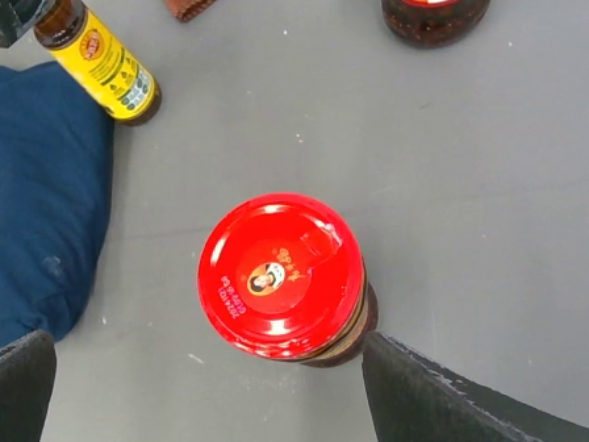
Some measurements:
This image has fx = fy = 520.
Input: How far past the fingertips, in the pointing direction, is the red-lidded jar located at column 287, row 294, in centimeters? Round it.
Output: 4 centimeters
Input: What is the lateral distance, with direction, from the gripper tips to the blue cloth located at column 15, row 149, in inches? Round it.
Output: Left: 6 inches
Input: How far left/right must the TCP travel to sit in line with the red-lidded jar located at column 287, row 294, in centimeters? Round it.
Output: Right: 3 centimeters
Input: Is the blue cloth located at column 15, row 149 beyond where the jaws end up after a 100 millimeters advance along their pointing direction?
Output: Yes
